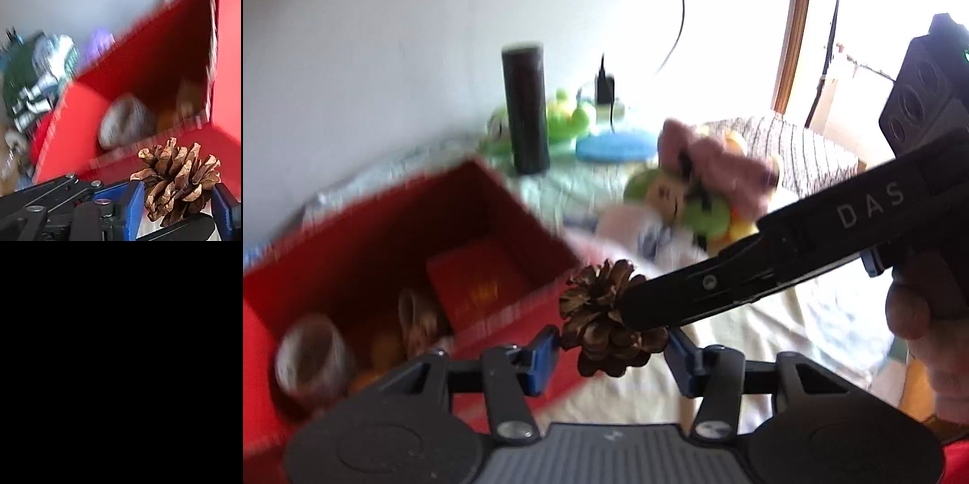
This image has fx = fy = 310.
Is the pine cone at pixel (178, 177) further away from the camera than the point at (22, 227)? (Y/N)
Y
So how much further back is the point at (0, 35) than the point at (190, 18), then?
Estimated 796 mm.
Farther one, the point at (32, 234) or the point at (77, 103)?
The farther one is the point at (77, 103).
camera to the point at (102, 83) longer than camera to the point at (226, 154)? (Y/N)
Y
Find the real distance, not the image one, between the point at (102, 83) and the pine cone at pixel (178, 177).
It comes to 360 mm.
